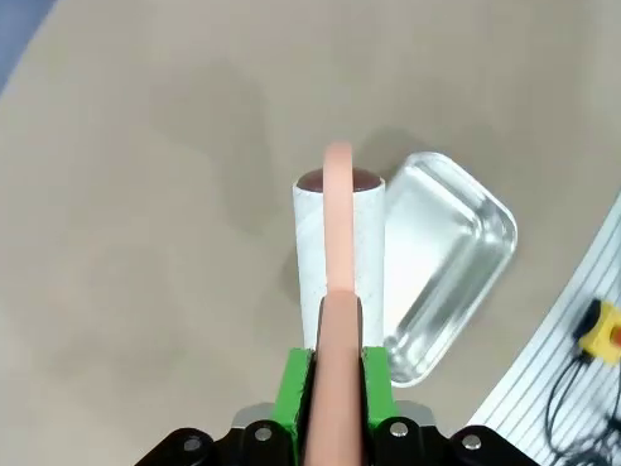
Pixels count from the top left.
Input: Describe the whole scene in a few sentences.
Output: A gripper with green fingers is at the bottom of the view, around the pink handle of a tool with a white cylinder at its far end. A shiny metal tray lies beside the cylinder on a plain beige surface. At the lower right there is a ridged pale strip with a yellow and black device and a dark cable.
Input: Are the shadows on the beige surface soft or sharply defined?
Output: The shadows are soft, with blurred edges.
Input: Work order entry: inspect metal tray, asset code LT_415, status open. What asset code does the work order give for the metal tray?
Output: The asset code is LT_415.
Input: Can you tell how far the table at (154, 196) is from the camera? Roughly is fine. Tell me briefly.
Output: Depth: 39 centimetres.
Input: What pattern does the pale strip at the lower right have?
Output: It has straight parallel lines running along it.
